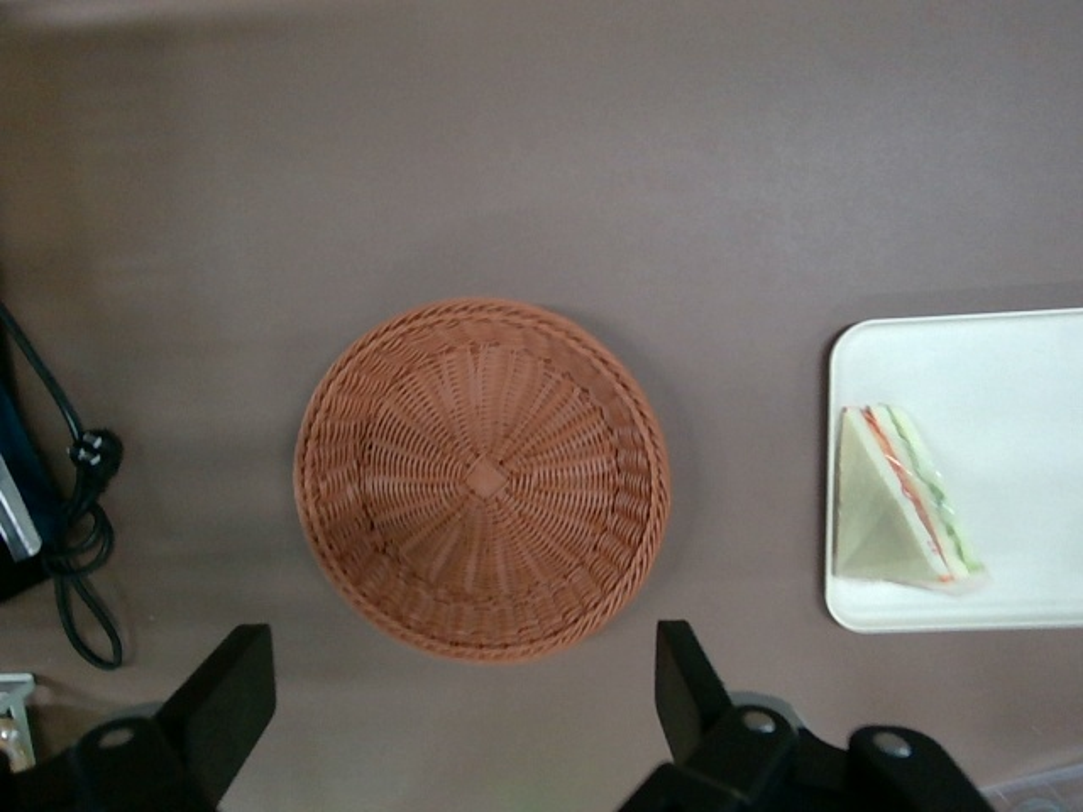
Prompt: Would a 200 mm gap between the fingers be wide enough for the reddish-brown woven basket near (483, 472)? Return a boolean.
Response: False

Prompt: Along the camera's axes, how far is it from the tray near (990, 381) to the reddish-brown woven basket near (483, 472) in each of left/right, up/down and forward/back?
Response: 409 mm left, 75 mm down and 29 mm forward

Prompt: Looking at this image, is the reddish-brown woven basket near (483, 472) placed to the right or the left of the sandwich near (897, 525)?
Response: Left

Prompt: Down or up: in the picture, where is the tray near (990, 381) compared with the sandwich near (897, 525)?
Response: Up

